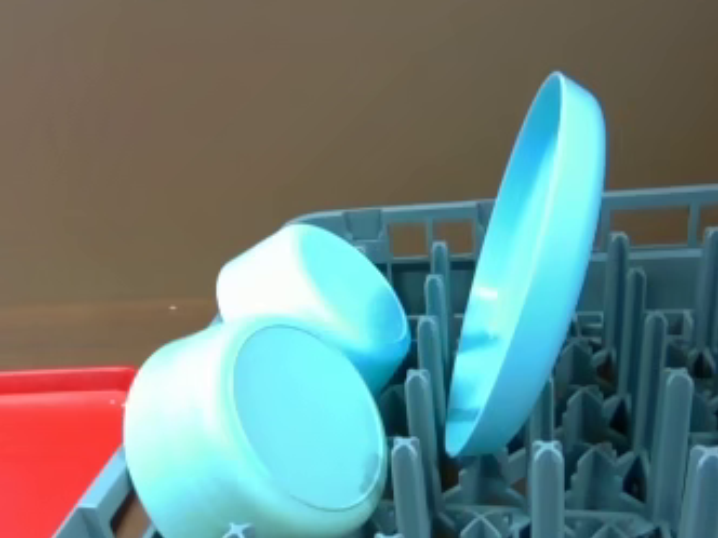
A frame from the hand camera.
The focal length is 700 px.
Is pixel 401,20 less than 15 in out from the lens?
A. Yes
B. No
B.
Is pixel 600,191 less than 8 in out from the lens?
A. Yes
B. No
B.
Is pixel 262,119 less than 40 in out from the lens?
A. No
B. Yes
B.
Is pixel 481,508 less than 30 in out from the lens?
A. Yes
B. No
A.
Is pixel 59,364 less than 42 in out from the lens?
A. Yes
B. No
A.
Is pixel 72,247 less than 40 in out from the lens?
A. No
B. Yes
B.
